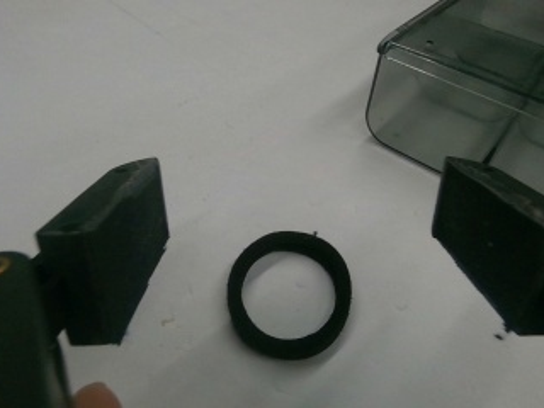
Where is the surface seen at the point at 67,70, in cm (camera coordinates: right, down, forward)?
(-12.1, -7.9, 22.0)

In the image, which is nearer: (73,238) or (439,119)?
(73,238)

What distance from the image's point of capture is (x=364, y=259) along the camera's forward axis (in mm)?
143

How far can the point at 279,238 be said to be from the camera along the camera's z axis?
0.141m

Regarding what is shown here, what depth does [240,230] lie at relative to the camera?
0.490 ft

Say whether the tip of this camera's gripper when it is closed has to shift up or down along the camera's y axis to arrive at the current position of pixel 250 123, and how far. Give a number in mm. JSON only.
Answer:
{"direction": "up", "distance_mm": 38}

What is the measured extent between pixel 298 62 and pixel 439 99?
11.2 cm

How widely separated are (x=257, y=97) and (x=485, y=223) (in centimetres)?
15.7

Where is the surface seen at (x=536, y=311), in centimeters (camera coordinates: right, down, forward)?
(5.2, 2.1, 7.0)

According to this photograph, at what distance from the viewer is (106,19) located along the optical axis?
0.269 metres

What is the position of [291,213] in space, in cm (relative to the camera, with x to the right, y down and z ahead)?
(0.8, 0.4, 15.7)

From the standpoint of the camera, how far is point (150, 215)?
0.093m

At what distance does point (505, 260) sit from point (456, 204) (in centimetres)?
1.9

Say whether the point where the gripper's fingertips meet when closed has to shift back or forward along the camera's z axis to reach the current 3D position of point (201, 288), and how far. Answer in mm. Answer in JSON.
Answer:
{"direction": "forward", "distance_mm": 24}

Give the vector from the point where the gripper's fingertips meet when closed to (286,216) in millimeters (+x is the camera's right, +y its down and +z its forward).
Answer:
(-2, 10, 48)

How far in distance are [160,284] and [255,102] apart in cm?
12.0

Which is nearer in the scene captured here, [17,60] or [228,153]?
[228,153]

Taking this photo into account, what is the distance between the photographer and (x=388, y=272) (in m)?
0.140

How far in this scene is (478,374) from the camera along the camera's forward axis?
0.381ft

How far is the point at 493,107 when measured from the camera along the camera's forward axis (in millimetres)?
145

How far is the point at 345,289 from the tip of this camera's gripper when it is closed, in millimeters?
44

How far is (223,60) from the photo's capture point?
0.239 metres

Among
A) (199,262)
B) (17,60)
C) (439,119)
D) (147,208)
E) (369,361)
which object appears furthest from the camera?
(17,60)

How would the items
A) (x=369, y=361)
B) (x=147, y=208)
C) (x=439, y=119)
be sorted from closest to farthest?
(x=147, y=208) < (x=369, y=361) < (x=439, y=119)

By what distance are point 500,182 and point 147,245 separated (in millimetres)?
84

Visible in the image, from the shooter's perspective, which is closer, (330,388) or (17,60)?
(330,388)
